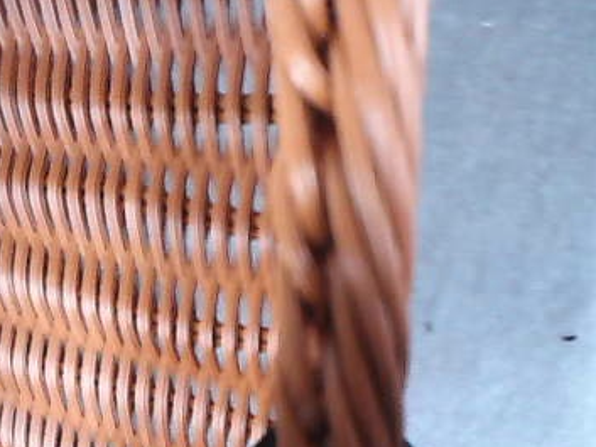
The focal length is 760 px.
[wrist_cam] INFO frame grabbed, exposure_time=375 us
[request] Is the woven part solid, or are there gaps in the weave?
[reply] There are gaps in it.
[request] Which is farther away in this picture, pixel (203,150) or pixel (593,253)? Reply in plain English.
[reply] Between pixel (203,150) and pixel (593,253), the more distant from the lens is pixel (593,253).
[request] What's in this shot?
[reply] A blurry close-up of brown wicker weave with a thick braided edge, next to a plain bluish-grey surface with a small dark speck.
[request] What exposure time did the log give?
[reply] The log gave an exposure time of 375 us.
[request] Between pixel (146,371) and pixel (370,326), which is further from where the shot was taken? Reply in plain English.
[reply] In terms of distance to the camera, between pixel (370,326) and pixel (146,371) the larger belongs to pixel (146,371).
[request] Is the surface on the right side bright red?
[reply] No, it's bluish grey.
